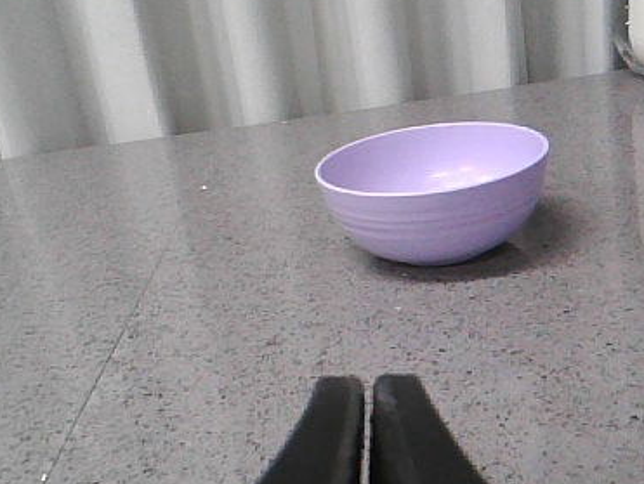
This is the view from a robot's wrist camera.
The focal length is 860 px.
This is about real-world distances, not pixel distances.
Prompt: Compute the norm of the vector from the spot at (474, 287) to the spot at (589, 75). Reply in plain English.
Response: I get 50.8 centimeters.

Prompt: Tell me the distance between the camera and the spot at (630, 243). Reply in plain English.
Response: Maybe 48.1 centimeters.

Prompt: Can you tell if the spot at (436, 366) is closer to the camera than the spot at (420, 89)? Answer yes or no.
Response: yes

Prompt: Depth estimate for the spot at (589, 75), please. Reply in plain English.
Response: Its depth is about 88.6 centimeters.

